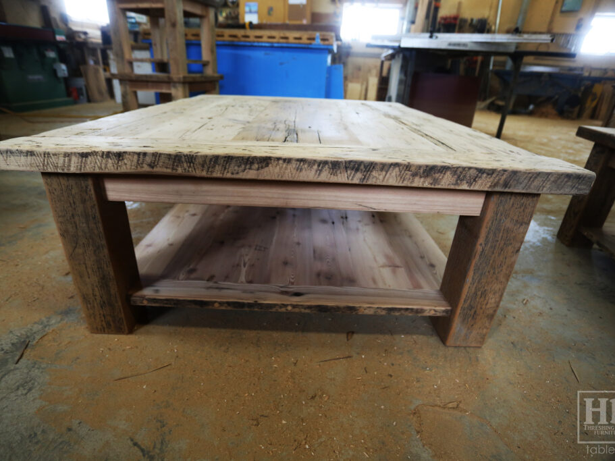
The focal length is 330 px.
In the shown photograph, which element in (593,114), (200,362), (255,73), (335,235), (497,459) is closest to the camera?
(497,459)

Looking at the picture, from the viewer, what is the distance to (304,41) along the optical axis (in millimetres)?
3610

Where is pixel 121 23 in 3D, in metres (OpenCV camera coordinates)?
(-1.60, -1.78, 2.84)

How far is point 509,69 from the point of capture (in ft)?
24.7

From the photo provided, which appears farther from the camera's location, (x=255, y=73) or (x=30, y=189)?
(x=255, y=73)

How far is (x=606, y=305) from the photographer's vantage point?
140 cm

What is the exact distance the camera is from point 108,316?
105 cm

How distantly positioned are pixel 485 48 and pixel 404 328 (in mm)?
3577

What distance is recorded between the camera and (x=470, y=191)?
2.87ft

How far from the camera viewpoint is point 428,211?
0.88 m

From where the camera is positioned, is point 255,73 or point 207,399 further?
point 255,73

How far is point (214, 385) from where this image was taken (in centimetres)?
94

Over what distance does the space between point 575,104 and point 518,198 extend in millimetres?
9570

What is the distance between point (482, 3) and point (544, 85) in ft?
11.8

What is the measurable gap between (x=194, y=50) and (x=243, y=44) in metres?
0.62

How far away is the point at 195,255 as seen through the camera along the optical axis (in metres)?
1.26

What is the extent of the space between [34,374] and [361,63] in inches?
370

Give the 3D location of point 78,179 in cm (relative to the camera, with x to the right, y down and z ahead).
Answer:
(-59, -13, 84)

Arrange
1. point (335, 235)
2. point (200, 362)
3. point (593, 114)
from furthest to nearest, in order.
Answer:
point (593, 114) > point (335, 235) > point (200, 362)

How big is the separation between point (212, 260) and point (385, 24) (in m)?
10.2

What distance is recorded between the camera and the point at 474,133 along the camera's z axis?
1.26m

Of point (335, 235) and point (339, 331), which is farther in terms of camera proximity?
point (335, 235)

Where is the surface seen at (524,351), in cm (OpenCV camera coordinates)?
(74, 41, 114)
